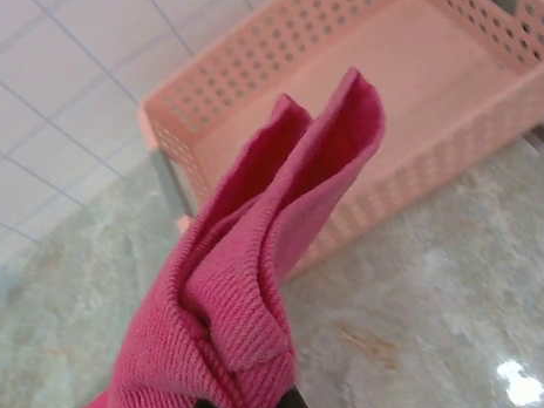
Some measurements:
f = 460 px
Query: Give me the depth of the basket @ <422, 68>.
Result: The depth is 412 millimeters.
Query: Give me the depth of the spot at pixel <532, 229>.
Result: The depth is 333 millimeters.
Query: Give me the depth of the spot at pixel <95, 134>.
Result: The depth is 465 millimeters.
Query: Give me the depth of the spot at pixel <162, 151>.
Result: The depth is 396 millimeters.
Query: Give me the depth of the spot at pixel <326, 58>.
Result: The depth is 459 millimeters.
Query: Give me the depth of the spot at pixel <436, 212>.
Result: The depth is 364 millimeters.
